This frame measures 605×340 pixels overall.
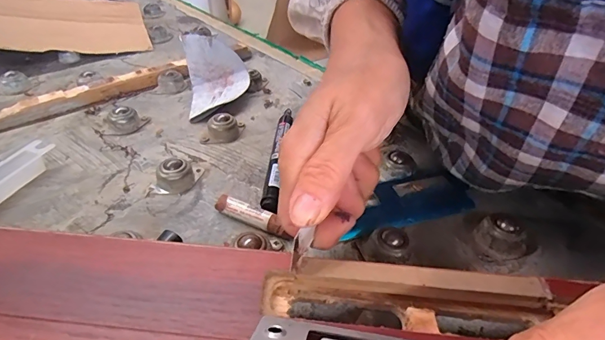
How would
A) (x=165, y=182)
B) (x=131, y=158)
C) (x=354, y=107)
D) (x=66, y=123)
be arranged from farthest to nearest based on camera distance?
1. (x=66, y=123)
2. (x=131, y=158)
3. (x=165, y=182)
4. (x=354, y=107)

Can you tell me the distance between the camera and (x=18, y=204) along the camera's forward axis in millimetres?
266

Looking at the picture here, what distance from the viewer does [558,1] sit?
0.422ft

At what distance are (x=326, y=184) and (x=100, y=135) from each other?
256 millimetres

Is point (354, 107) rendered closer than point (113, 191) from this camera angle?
Yes

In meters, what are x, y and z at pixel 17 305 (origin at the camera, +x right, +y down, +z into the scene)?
(-0.124, 0.059, 0.161)

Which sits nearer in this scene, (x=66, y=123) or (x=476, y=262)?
(x=476, y=262)

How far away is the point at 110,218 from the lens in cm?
26.0

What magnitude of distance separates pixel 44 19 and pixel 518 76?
20.82 inches

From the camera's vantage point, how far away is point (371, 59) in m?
0.19

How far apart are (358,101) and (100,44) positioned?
0.43m

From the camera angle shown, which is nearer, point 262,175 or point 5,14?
point 262,175

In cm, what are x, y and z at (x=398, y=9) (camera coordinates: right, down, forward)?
(5.8, -9.8, 23.8)

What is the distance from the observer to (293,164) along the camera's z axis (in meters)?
0.19

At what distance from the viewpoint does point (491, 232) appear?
0.834 ft

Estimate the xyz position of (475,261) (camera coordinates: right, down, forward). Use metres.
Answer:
(0.107, 0.057, 0.251)

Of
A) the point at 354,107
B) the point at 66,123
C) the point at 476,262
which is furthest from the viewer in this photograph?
the point at 66,123

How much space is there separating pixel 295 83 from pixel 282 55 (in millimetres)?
112

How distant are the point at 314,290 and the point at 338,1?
6.81 inches

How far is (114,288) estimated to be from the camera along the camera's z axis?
0.17 m

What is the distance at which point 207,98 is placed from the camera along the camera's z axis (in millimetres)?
382

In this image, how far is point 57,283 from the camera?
172 mm

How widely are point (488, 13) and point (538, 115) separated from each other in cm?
5.1
